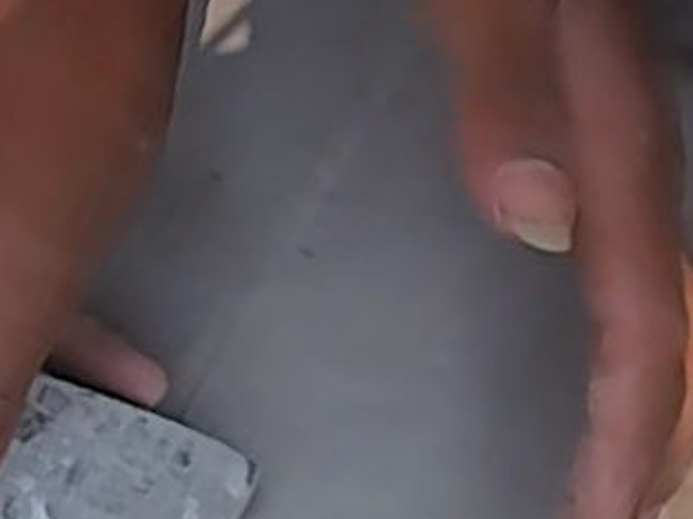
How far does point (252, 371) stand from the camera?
33.6cm

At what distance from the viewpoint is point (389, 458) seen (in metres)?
0.333

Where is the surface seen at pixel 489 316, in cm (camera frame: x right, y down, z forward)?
(3.7, 1.6, 35.3)

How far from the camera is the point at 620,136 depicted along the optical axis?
27.6 centimetres

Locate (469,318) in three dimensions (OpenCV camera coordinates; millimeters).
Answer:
(32, 16, 352)

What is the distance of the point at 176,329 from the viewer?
335 millimetres

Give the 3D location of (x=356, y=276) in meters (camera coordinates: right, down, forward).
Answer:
(0.002, 0.005, 0.353)

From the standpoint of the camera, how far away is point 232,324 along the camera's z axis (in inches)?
13.36

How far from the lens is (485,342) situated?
349mm

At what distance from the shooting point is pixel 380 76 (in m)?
0.378

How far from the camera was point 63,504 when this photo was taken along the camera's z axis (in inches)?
11.39

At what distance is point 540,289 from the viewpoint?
0.357 metres
